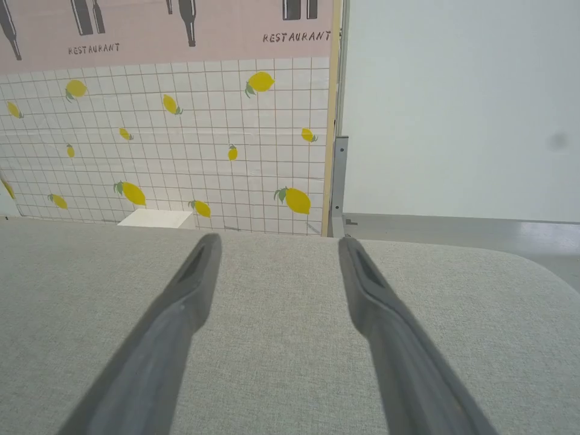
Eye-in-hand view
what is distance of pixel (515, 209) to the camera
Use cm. Pixel (515, 209) sits about 109.4 centimetres away.
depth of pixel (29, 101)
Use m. That's 0.922 metres.
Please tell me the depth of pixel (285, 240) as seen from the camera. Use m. About 0.468 metres.
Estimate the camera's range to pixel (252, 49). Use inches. I'd estimate 31.1 inches.
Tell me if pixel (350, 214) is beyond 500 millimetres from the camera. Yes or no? yes
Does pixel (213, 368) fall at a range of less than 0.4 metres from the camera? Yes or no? yes
